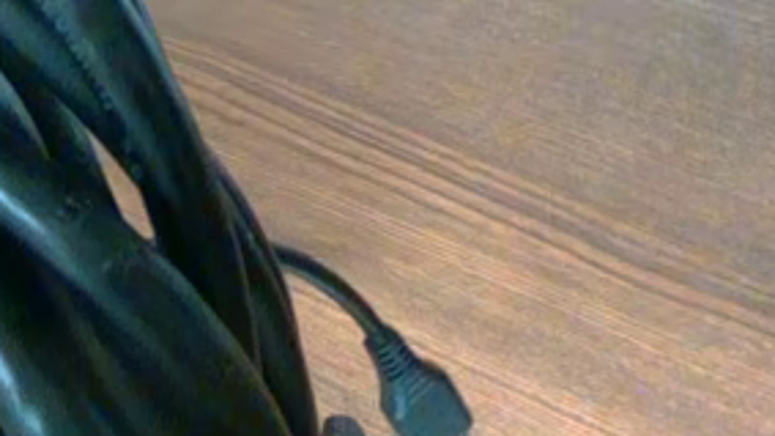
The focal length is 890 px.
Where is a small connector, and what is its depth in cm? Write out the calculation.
Pixel: (425, 409)
Opposite edges: (385, 409), (445, 375)
Size in the image = √((445 - 385)² + (409 - 375)²) = 69 px
Real size ≈ 3.0 cm
Depth = focal length · real size / size in the image = 890 · 3.0 / 69 = 38.7 cm
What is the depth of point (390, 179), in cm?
45.7
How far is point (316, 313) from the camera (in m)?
0.423
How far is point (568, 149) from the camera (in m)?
0.457
